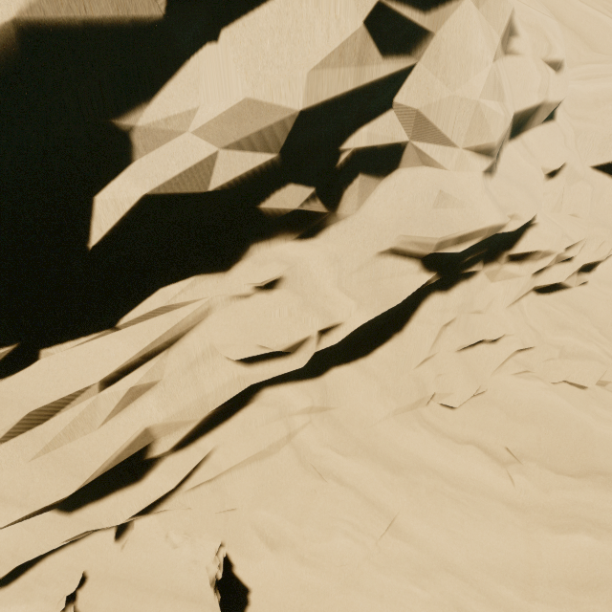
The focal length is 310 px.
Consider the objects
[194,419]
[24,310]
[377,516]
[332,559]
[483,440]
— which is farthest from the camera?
[483,440]

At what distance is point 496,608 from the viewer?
756 cm

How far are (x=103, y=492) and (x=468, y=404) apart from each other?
9773 mm

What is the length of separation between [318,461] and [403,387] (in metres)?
2.96

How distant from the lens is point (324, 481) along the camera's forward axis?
7.95 metres

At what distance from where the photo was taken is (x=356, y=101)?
13.6 feet

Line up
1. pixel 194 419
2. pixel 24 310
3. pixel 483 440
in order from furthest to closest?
pixel 483 440, pixel 194 419, pixel 24 310

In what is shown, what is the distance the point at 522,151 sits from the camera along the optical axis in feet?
23.6

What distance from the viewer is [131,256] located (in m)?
4.52

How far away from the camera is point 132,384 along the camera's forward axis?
16.7ft

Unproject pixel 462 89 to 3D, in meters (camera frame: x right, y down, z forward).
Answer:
(2.40, -3.32, 4.69)

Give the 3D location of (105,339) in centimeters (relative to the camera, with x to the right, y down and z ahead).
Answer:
(-320, 54, 488)

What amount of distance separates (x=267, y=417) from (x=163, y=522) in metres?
3.98

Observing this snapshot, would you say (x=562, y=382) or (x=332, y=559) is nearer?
(x=332, y=559)

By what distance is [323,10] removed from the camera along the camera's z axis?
344 cm

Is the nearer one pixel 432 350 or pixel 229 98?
pixel 229 98

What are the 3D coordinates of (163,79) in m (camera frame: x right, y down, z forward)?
(-1.63, -2.59, 3.51)

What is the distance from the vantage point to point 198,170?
395 centimetres

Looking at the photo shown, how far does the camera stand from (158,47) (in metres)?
3.35

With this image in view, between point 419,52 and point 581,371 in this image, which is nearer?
point 419,52

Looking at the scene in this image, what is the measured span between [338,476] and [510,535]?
17.0 ft

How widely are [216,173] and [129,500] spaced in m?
6.71

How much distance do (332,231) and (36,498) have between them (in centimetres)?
664
